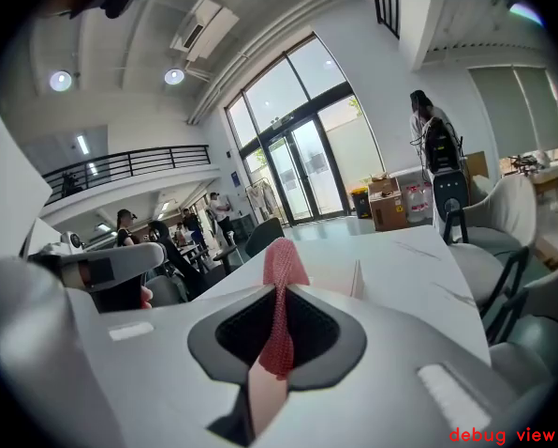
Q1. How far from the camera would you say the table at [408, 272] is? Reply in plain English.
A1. The distance between the lens and the table at [408, 272] is 0.22 m.

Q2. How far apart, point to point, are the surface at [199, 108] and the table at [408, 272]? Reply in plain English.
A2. The distance separating the surface at [199, 108] and the table at [408, 272] is roughly 5.54 m.

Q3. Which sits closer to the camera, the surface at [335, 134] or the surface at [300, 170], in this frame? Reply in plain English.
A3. Depth-wise, of the surface at [335, 134] and the surface at [300, 170], the nearer is the surface at [335, 134].

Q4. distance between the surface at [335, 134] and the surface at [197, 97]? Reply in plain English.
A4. The 3D distance between the surface at [335, 134] and the surface at [197, 97] comes to 4.81 m.

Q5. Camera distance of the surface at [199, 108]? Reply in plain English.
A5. Looking through the camera, the surface at [199, 108] is about 3.32 m away.

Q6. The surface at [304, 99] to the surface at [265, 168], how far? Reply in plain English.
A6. Taking depth into account, the surface at [304, 99] and the surface at [265, 168] are 1.94 m apart.

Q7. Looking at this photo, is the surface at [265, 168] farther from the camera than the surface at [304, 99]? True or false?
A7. True

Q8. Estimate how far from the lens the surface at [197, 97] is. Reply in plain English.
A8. The camera's distance to the surface at [197, 97] comes out to 3.44 m.

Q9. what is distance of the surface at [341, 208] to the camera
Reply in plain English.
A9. The depth of the surface at [341, 208] is 2.94 m.

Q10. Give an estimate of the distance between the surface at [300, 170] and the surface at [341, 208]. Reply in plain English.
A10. The direct distance between the surface at [300, 170] and the surface at [341, 208] works out to 1.27 m.

